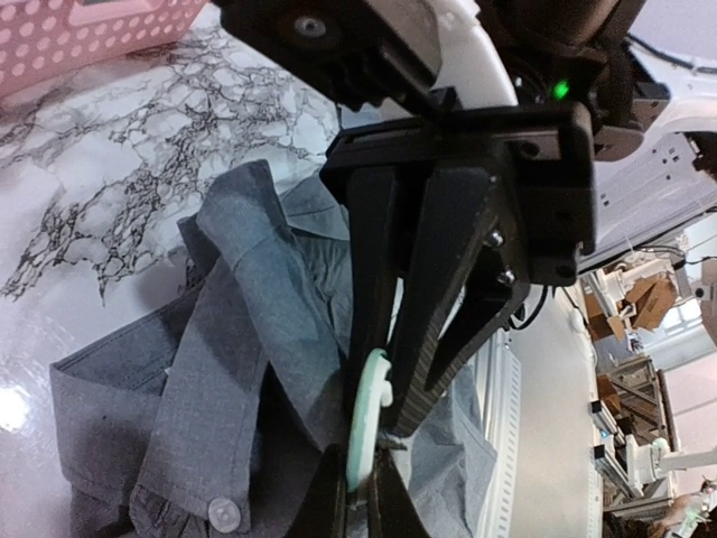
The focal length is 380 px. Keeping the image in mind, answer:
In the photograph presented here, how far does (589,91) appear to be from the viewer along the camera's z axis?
0.159m

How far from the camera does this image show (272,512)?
0.355 feet

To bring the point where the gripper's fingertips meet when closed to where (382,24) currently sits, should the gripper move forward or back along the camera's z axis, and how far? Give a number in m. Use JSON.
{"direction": "back", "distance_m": 0.021}

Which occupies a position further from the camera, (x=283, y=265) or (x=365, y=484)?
(x=283, y=265)

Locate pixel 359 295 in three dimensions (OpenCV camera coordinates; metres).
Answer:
(0.001, 0.009, 0.112)

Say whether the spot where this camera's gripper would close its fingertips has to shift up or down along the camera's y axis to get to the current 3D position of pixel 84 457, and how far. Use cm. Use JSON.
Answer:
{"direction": "down", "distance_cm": 2.6}

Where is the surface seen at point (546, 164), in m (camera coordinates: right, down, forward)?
(0.062, -0.032, 0.111)

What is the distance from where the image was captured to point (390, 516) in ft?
0.200

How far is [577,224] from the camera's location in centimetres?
11.8

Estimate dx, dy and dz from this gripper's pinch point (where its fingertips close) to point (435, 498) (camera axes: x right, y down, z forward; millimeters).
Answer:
(59, 121, 150)

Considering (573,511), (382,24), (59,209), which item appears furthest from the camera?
(573,511)

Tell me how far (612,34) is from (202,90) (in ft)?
0.947

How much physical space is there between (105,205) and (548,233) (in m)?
0.223

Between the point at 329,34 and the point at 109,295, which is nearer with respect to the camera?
the point at 329,34

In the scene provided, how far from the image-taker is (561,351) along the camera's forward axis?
0.656 meters

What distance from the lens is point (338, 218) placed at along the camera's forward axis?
0.280m

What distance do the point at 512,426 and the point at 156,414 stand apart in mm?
423

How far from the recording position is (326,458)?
0.269 feet

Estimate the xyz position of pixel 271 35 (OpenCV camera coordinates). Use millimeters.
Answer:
(-20, -54, 79)

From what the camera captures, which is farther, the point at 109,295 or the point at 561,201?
the point at 109,295

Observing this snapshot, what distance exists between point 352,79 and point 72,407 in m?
0.160

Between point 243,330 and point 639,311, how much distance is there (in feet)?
14.932

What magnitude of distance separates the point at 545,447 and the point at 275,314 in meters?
0.521

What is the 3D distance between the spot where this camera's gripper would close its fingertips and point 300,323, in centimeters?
4.3

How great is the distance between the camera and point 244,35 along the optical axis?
0.079 m

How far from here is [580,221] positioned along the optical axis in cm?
11.6

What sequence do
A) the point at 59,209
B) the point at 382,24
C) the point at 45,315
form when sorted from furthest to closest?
the point at 59,209 → the point at 45,315 → the point at 382,24
